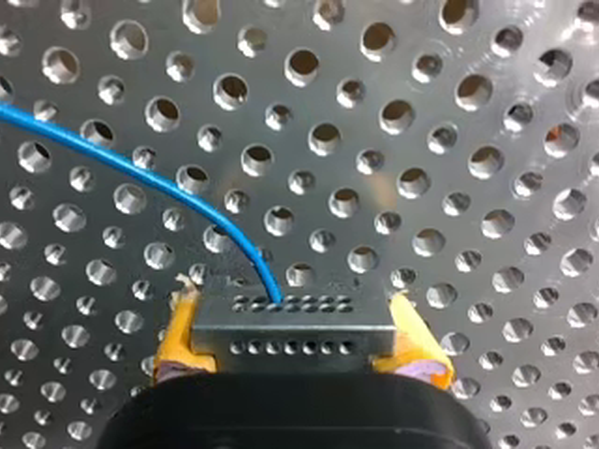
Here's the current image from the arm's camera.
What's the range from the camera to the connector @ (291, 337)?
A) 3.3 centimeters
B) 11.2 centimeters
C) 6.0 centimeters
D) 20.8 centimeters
B) 11.2 centimeters

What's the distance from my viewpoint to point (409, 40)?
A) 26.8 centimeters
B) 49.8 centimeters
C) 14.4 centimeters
C) 14.4 centimeters

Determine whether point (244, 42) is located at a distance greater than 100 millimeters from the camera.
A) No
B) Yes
B) Yes

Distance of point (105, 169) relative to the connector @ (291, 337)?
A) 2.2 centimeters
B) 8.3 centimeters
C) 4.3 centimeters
B) 8.3 centimeters

